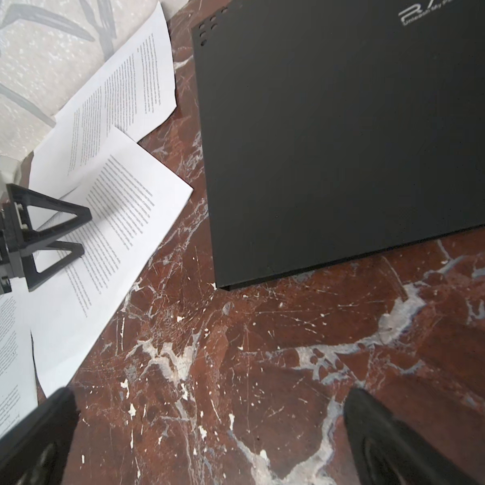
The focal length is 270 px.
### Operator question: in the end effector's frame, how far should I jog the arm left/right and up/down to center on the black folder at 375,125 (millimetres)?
Move the gripper 123 millimetres right and 71 millimetres up.

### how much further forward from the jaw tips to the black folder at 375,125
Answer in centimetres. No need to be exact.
Approximately 15 centimetres.

